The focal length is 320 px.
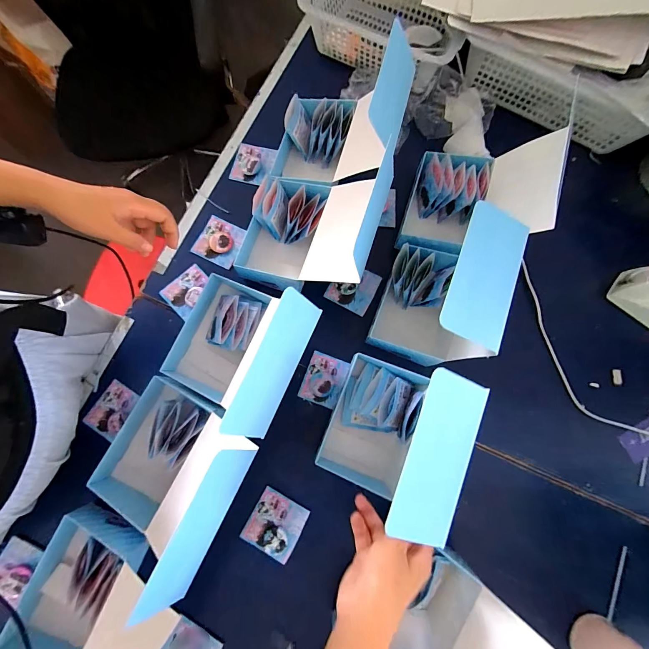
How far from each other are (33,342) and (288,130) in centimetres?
43.2

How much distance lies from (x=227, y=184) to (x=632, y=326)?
66.7 centimetres

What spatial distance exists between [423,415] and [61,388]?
0.400 meters

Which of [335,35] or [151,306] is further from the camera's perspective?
[335,35]

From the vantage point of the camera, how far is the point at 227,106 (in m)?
1.113

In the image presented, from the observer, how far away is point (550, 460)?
1.615 feet

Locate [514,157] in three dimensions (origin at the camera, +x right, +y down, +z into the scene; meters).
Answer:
(0.258, -0.227, 0.439)

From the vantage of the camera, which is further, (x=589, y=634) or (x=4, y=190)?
(x=589, y=634)

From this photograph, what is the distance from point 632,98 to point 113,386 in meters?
0.805

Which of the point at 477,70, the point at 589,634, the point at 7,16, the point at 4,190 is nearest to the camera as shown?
the point at 4,190

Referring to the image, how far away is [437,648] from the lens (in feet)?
1.261

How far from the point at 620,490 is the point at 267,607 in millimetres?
499

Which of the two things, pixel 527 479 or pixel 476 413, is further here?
pixel 527 479

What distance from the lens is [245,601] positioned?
1.323ft

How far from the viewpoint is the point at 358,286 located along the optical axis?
1.571 ft

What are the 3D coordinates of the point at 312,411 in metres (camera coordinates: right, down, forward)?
(-0.017, 0.124, 0.458)

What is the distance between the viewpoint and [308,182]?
455 mm

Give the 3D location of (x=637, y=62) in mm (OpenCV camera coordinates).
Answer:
(428, -358, 442)

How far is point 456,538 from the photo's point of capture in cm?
38.9

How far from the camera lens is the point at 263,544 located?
41.0 cm

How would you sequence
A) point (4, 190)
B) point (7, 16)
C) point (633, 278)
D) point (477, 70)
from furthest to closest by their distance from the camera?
point (7, 16) → point (477, 70) → point (633, 278) → point (4, 190)

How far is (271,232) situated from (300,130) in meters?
0.174

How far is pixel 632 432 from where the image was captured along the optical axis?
455mm
